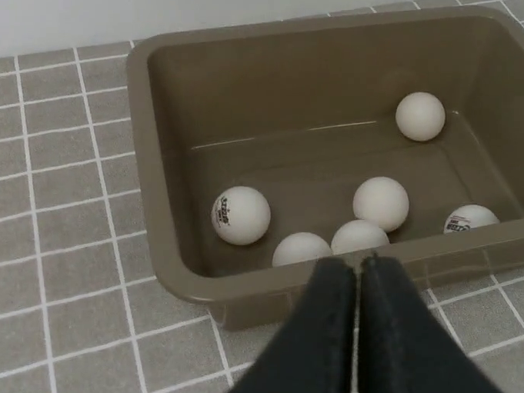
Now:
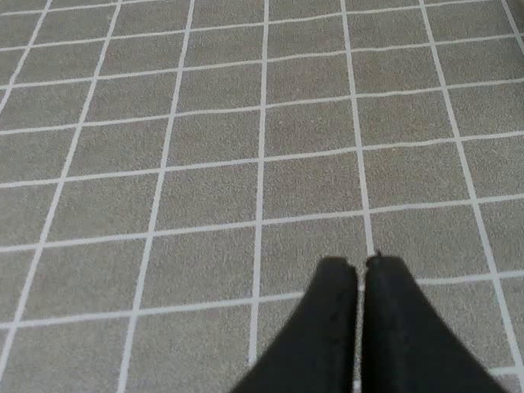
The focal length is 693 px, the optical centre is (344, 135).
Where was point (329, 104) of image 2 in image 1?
[22, 316]
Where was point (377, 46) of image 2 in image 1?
[65, 246]
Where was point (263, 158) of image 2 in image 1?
out of view
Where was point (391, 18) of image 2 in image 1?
[77, 212]
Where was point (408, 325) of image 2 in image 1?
on the gripper
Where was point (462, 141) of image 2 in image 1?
[136, 338]
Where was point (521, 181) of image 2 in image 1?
[181, 371]
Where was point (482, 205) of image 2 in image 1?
out of view
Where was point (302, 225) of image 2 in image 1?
out of view
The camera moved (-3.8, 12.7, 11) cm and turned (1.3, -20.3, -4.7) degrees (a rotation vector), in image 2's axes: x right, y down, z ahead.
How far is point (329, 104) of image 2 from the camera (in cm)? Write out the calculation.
Match in image 1: (22, 316)
Lens distortion: small
With the camera's turn undone = (22, 316) rotated by (-1.3, 20.3, 4.7) degrees = (274, 300)
Parallax in y = 300 − 104 = 196 px
Pixels from centre = 300 − 135 = 165 px
Depth = (focal length × move down − pixels from centre × move ahead) / parallax = (693 × 12.7 − 165 × 11) / 196 = (8801.1 − 1815) / 196 = 6986.1 / 196 = 35.6 cm
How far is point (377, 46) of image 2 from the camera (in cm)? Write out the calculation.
Match in image 1: (65, 246)
Lens distortion: small
With the camera's turn undone = (65, 246) rotated by (-1.3, 20.3, 4.7) degrees = (316, 242)
Parallax in y = 242 − 46 = 196 px
Pixels from centre = 242 − 135 = 107 px
Depth = (focal length × move down − pixels from centre × move ahead) / parallax = (693 × 12.7 − 107 × 11) / 196 = (8801.1 − 1177) / 196 = 7624.1 / 196 = 38.9 cm
